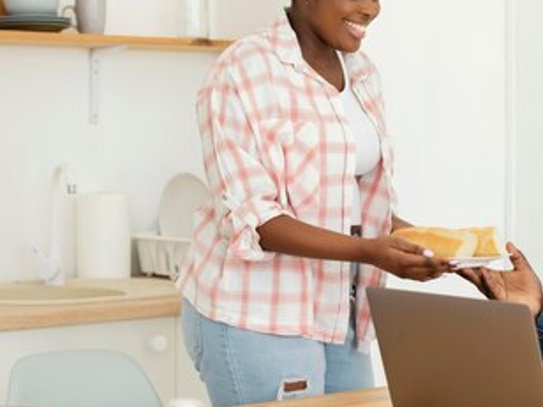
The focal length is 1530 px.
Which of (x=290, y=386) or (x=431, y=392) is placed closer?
(x=431, y=392)

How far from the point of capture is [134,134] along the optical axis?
167 inches

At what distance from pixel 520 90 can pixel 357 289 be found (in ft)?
5.03

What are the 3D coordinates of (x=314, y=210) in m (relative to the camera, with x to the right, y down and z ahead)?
(0.08, 0.01, 2.94)

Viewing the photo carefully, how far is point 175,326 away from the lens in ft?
12.0

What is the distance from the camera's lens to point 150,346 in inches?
143

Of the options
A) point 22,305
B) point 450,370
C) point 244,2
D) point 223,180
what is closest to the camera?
point 450,370

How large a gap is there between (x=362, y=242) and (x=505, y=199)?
5.73 feet

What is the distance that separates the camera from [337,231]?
2.94 metres

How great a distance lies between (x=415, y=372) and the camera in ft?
7.86

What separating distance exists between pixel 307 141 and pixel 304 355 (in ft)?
1.33

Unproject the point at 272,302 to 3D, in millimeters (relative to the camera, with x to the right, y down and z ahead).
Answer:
(2, 187, 2902)

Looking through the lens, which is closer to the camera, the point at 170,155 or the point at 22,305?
the point at 22,305

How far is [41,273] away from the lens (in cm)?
394

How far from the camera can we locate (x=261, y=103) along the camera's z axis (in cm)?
290

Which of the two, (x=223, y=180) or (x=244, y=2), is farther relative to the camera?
(x=244, y=2)

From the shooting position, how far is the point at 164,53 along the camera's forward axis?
428 centimetres

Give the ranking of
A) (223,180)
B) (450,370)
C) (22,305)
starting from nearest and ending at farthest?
(450,370)
(223,180)
(22,305)

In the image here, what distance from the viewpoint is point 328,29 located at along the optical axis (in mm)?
2968

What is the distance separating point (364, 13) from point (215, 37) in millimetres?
1355

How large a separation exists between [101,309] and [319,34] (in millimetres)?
918

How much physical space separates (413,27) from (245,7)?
46 cm

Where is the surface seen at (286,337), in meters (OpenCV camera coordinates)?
(0.03, 0.25, 2.91)
